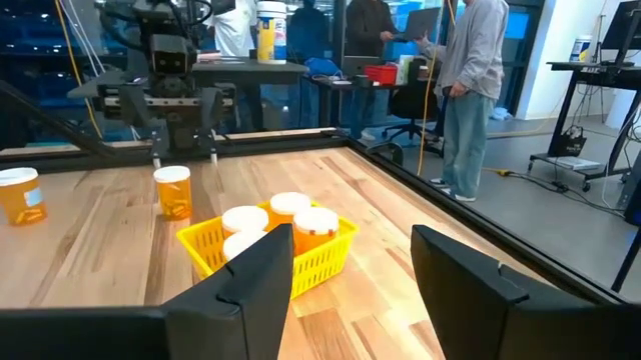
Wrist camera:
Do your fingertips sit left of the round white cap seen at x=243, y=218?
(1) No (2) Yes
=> (1) No
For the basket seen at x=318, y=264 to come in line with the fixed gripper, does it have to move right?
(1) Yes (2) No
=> (1) Yes
